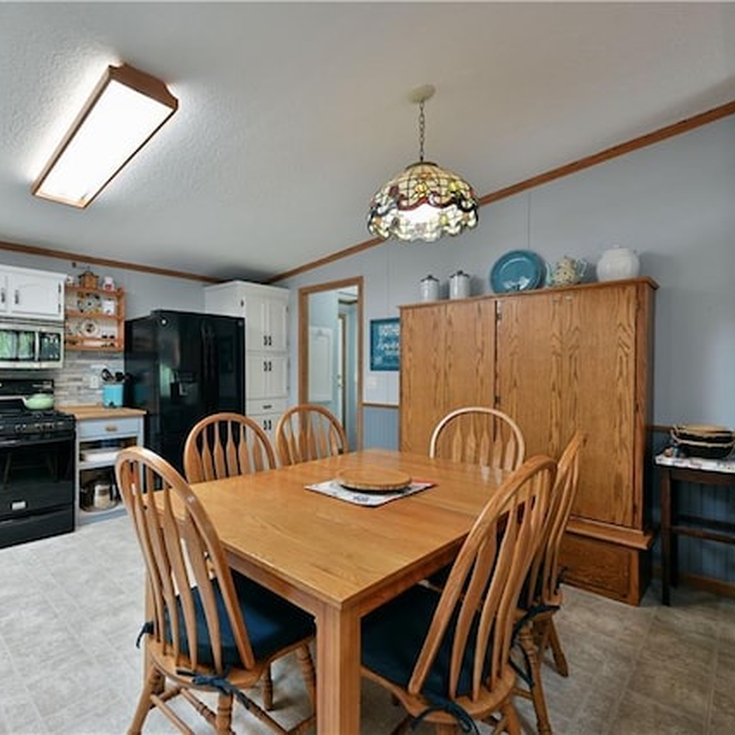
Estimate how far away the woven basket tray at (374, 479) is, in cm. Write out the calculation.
Endpoints: (337, 480), (412, 480)
Physical size ~ 28.7 cm
Apparent size = 412 - 337 = 75 px
Focal length ~ 450 px
Distance from the camera = focal length * physical size / apparent size = 450 * 28.7 / 75 = 172.2 cm
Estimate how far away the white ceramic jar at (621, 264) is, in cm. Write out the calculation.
Endpoints: (595, 265), (640, 265)
Physical size ~ 26.2 cm
Apparent size = 640 - 595 = 45 px
Distance from the camera = focal length * physical size / apparent size = 450 * 26.2 / 45 = 262.0 cm
